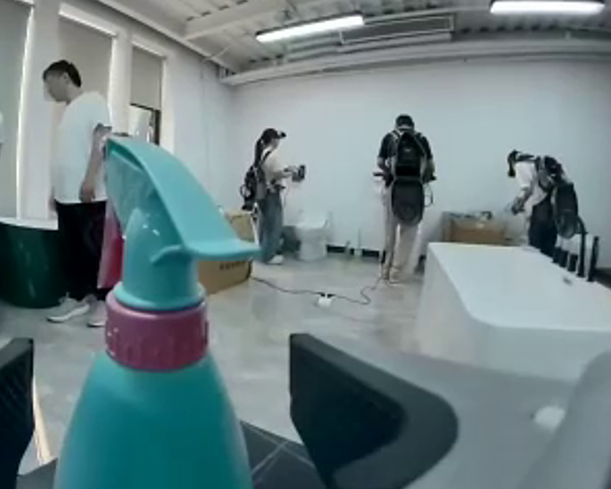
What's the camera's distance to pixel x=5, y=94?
1533 millimetres
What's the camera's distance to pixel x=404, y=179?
3122 millimetres
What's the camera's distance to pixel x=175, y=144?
3626 millimetres
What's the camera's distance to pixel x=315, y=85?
4261 millimetres
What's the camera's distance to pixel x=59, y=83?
1360 millimetres
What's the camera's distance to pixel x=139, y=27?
2728 millimetres
